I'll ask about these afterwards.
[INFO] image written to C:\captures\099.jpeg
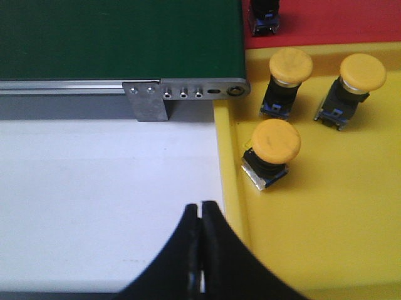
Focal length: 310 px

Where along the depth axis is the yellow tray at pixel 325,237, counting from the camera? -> 0.278 meters
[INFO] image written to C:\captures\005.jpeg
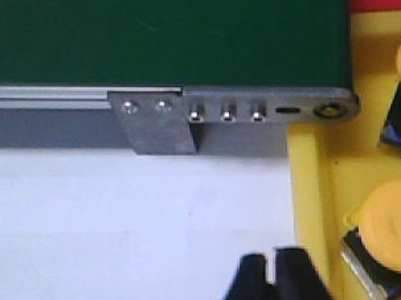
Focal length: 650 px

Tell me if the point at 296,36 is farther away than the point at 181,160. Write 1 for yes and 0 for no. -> 0
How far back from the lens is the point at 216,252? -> 0.335 meters
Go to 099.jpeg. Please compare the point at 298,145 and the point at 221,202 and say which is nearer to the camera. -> The point at 298,145
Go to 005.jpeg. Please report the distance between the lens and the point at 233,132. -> 0.360 meters
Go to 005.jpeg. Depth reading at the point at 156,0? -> 0.314 meters
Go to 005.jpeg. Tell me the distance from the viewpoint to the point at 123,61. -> 0.302 meters
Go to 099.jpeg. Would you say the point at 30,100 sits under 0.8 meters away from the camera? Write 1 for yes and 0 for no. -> 1
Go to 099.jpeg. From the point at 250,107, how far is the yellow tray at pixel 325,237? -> 0.149 meters
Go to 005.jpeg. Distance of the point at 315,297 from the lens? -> 0.093 meters
